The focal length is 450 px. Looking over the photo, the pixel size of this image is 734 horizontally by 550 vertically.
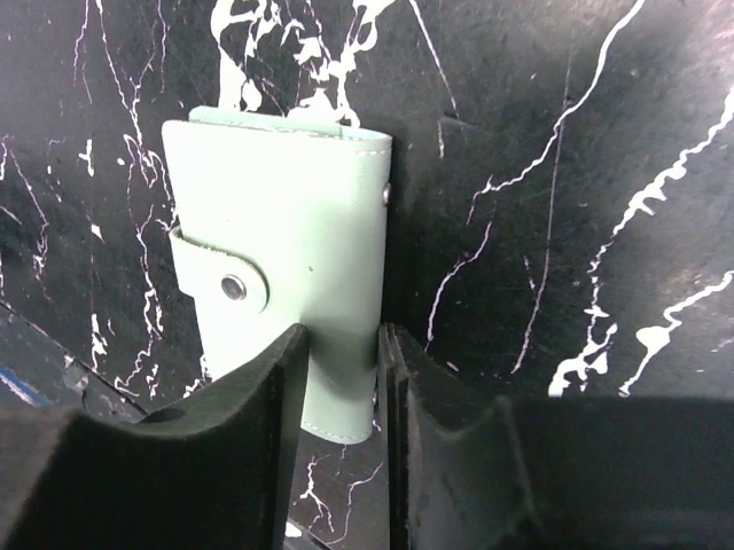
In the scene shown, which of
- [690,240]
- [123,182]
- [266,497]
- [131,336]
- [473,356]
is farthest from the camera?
[131,336]

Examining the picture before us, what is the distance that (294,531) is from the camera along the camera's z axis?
22.8cm

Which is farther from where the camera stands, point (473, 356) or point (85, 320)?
point (85, 320)

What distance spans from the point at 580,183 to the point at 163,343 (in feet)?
0.624

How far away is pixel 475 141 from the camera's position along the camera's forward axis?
0.384 ft

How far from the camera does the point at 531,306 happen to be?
5.02 inches

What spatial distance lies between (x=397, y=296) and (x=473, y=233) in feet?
0.109

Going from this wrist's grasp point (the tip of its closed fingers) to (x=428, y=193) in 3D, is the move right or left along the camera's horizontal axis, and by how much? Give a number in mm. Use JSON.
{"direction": "right", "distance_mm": 25}

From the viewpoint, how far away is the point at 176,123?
13.8cm

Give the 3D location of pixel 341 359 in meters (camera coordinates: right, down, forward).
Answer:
(-0.009, 0.026, 0.147)

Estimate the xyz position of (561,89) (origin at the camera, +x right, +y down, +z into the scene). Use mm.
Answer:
(45, -44, 104)

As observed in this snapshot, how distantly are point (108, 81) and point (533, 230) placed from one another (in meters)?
0.159

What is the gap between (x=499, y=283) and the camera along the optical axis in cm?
12.9

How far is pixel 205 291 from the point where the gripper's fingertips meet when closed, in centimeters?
5.2

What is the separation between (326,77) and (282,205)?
39 millimetres

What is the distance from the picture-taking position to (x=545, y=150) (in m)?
0.111

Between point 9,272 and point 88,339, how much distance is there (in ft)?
0.212

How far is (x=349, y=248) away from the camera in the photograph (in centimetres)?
12.9

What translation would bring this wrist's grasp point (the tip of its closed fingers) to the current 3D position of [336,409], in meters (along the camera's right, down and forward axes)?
(-0.003, 0.029, 0.007)

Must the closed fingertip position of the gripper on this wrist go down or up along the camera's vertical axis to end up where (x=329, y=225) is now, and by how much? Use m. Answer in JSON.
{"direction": "up", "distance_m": 0.032}

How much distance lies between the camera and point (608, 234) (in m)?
0.112

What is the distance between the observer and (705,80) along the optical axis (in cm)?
9.2

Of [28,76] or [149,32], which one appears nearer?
[149,32]

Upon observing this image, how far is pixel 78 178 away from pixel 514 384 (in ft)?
0.642

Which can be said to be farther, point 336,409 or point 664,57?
point 336,409

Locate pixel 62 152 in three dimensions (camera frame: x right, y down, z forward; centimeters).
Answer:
(-13.2, -5.5, 19.3)

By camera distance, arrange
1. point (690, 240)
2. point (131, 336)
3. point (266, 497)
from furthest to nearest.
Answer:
point (131, 336)
point (690, 240)
point (266, 497)
